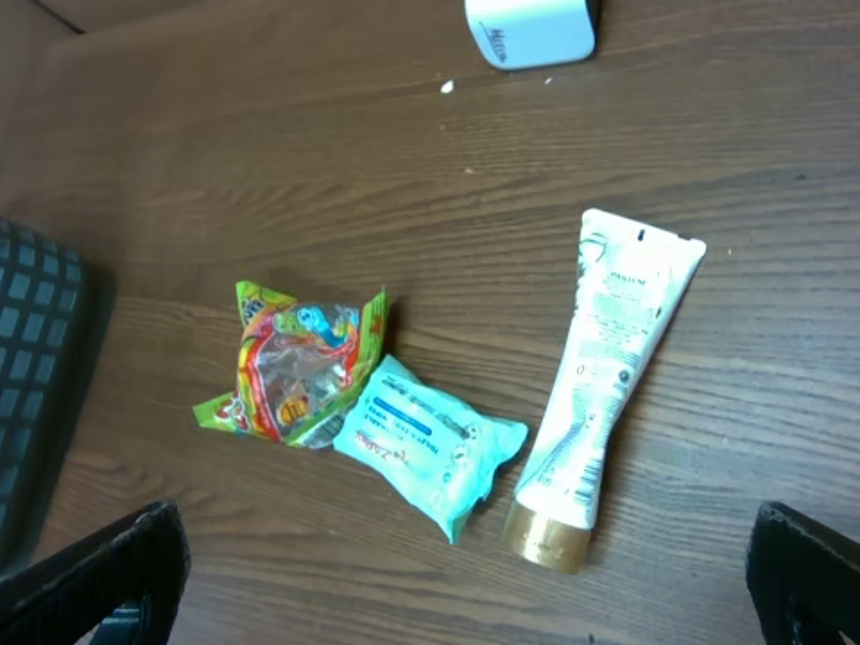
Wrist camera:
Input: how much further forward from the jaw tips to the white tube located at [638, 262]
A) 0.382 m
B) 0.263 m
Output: B
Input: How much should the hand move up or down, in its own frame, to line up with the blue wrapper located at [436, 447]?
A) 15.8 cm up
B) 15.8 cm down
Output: B
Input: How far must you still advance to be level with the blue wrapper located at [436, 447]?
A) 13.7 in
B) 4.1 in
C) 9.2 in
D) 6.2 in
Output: C
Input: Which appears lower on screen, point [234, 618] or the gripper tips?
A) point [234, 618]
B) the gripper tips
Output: A
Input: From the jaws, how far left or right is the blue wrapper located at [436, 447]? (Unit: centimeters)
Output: 1.9 cm left
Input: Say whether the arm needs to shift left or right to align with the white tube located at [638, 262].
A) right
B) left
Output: A
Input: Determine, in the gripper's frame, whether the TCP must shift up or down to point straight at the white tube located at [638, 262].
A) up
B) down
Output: B
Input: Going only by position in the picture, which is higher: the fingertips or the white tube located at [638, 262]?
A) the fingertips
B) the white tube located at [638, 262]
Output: B
